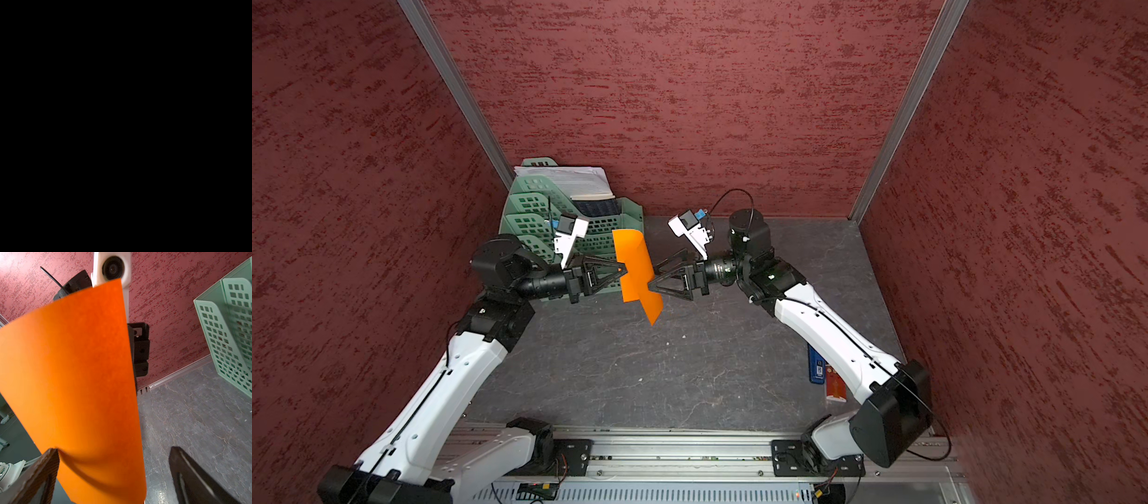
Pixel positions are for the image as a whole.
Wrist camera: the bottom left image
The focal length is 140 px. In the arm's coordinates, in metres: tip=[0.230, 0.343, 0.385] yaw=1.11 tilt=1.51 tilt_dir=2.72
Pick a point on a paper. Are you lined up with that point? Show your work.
Paper: pixel (69, 374)
Going straight down, the gripper lands at: (142, 483)
Offset right in the picture ≈ 0.014 m (measured in the arm's xy plane; from this camera angle, the point appears left of the landing spot)
Offset up in the picture ≈ 0.006 m
Picture right, in the arm's axes = (cos(yaw), sin(yaw)) = (cos(1.11), sin(1.11)) = (0.445, 0.896)
Picture up, in the arm's axes = (-sin(yaw), cos(yaw)) = (-0.896, 0.445)
Move = offset right × picture right + offset up × picture up = 0.014 × (0.445, 0.896) + 0.006 × (-0.896, 0.445) = (0.001, 0.015) m
Goal = tip + move = (0.230, 0.343) + (0.001, 0.015) = (0.231, 0.358) m
Distance to move = √(0.001² + 0.015²) = 0.015 m
Lined up (within 0.02 m)? 0.015 < 0.02, so yes
